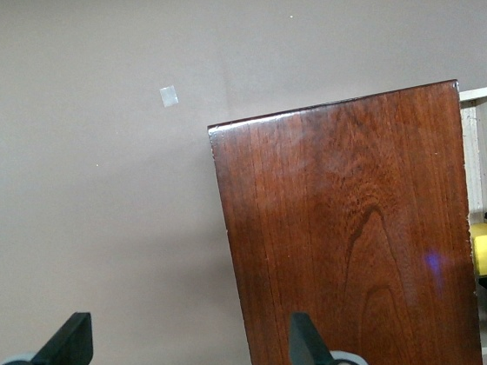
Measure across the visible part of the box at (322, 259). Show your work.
Actual span ≈ 25.2 cm
Opposite edges: (236, 275), (468, 232)
Apparent span = √((468 − 236)² + (275 − 232)²) = 236 px
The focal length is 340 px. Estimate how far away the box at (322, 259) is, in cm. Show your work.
Depth = focal length × actual span / apparent span = 340 × 25.2 / 236 = 36.3 cm
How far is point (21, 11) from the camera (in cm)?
53.7
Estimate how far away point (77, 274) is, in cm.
59.3
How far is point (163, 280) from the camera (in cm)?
59.0
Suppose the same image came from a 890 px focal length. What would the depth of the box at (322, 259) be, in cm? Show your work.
Depth = focal length × actual span / apparent span = 890 × 25.2 / 236 = 95.0 cm
